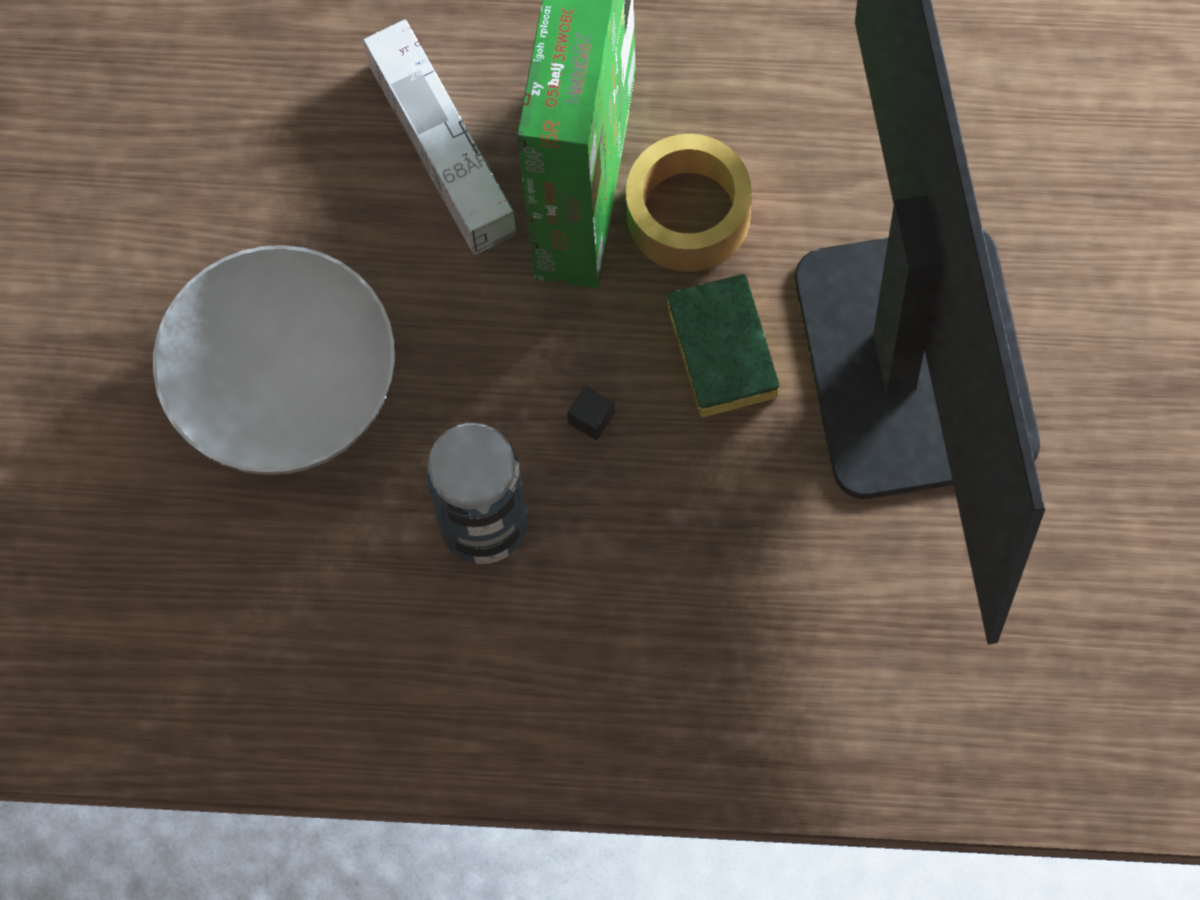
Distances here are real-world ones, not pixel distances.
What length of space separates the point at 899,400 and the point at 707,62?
0.347 meters

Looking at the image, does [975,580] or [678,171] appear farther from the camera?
[678,171]

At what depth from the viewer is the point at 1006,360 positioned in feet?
6.793

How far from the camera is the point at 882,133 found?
2466mm

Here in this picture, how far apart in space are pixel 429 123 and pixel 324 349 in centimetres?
20.7

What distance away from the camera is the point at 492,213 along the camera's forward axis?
252.2 centimetres

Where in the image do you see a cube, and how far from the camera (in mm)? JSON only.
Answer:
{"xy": [591, 413], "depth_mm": 2487}

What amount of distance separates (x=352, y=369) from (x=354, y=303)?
0.179 feet

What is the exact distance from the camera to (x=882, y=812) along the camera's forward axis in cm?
240.1

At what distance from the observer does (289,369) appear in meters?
2.531

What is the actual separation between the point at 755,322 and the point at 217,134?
1.608ft

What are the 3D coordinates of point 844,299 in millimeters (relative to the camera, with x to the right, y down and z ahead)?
(201, -124, 2532)

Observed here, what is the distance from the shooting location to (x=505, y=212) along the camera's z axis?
2522mm

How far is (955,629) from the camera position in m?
2.448

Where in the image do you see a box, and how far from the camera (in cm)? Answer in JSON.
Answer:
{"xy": [440, 137], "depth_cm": 254.6}

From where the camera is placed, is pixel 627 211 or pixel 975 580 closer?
pixel 975 580

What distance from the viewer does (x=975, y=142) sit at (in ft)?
8.484

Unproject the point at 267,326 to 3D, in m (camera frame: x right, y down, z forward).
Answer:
(-0.275, -0.102, 2.542)
